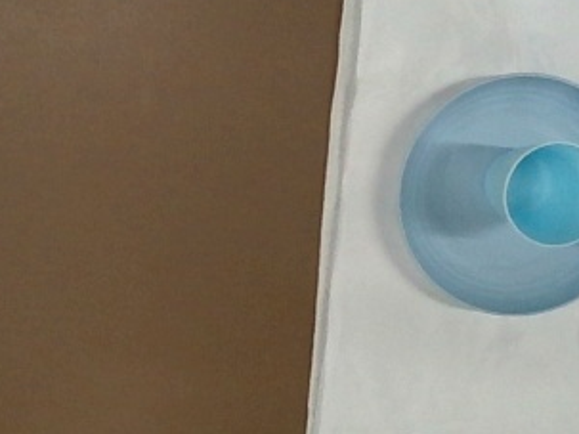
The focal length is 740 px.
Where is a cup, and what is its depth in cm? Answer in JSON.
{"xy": [551, 188], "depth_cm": 58.5}
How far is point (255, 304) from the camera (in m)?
0.642
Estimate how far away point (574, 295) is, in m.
0.613
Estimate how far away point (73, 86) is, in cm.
62.4
